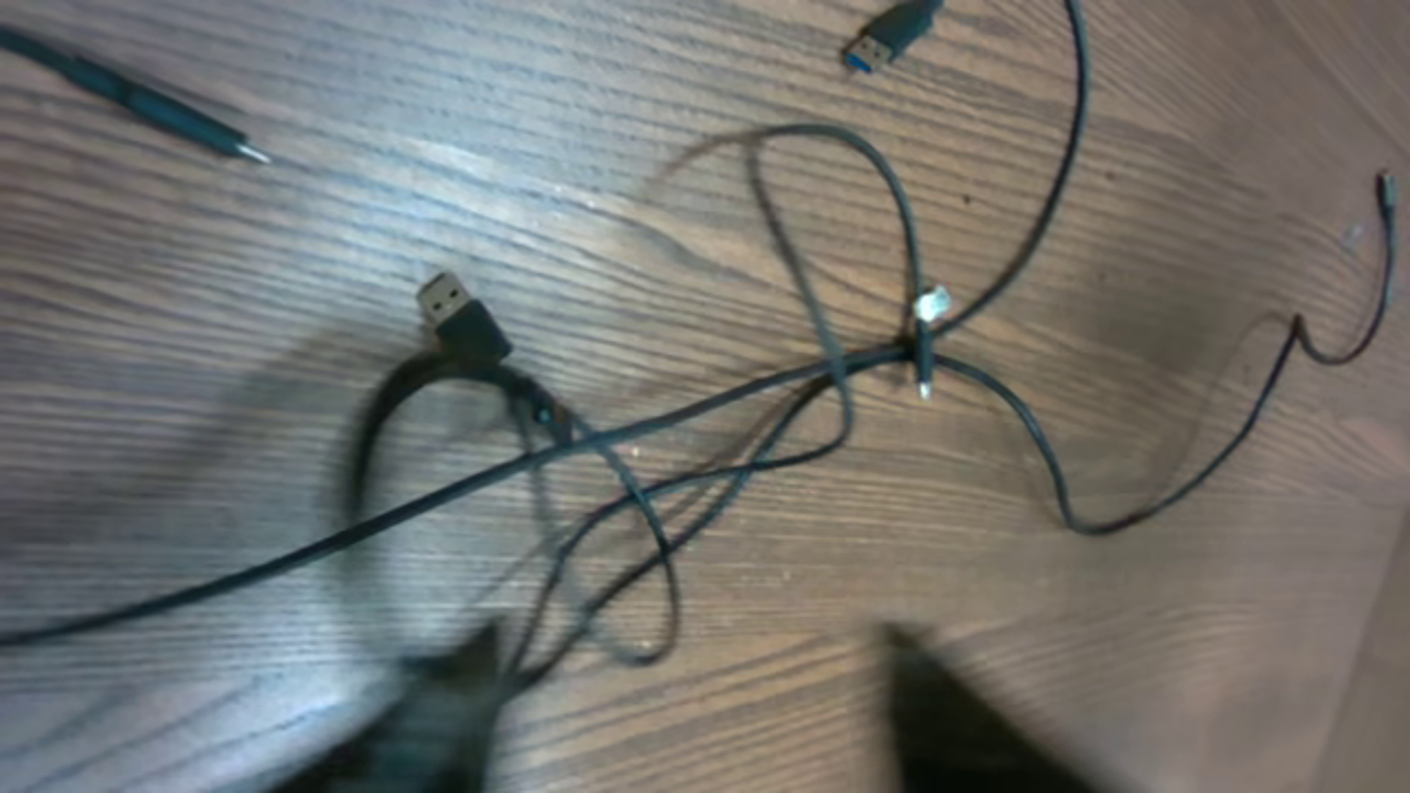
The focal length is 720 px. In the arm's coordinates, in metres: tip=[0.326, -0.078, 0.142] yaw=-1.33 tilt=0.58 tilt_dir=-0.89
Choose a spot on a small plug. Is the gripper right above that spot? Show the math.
Small plug: at (476, 344)
Going straight down, the gripper lands at: (455, 410)
Offset right in the image ≈ 0.007 m
Offset up in the image ≈ 0.021 m
Image right, in the arm's axes = (cos(yaw), sin(yaw)) = (cos(-1.33), sin(-1.33)) = (0.238, -0.971)
Image up, in the arm's axes = (-sin(yaw), cos(yaw)) = (0.971, 0.238)
Move = offset right × image right + offset up × image up = 0.007 × (0.238, -0.971) + 0.021 × (0.971, 0.238) = (0.022, -0.002) m
Target = tip + move = (0.326, -0.078) + (0.022, -0.002) = (0.348, -0.080) m
Distance to move = √(0.022² + (-0.002)²) = 0.022 m
Lined up (within 0.02 m)? 0.022 ≥ 0.02, so no
